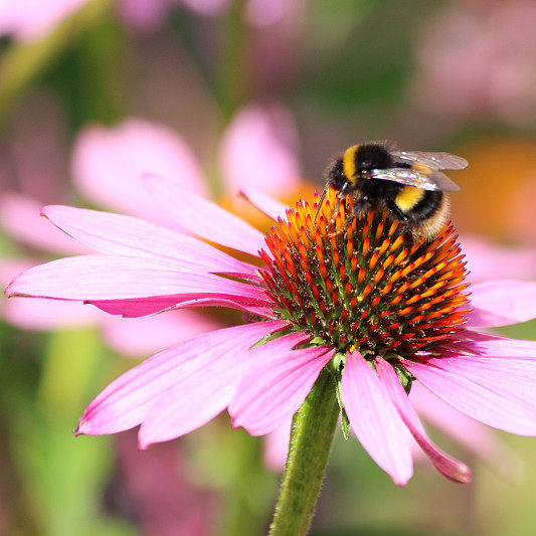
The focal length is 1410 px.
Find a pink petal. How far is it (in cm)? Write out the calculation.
Location: (123, 281)
Opposite edges: (14, 279), (263, 293)
Span in the image = sqrt((263 - 14)**2 + (293 - 279)**2) = 249 px
Physical span ~ 3.5 cm
Distance = focal length * physical span / span in the image = 1410 * 3.5 / 249 = 19.8 cm
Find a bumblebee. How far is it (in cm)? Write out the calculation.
Location: (396, 184)
Opposite edges: (329, 167), (447, 197)
Span in the image = sqrt((447 - 329)**2 + (197 - 167)**2) = 122 px
Physical span ~ 2.0 cm
Distance = focal length * physical span / span in the image = 1410 * 2.0 / 122 = 23.1 cm
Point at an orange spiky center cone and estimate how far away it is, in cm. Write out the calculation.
Location: (365, 280)
Opposite edges: (264, 251), (466, 312)
Span in the image = sqrt((466 - 264)**2 + (312 - 251)**2) = 211 px
Physical span ~ 3.4 cm
Distance = focal length * physical span / span in the image = 1410 * 3.4 / 211 = 22.7 cm
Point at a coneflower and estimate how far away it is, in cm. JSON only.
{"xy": [323, 338], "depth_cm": 21.4}
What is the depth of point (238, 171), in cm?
33.6
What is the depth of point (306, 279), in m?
0.220
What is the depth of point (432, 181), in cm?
22.5
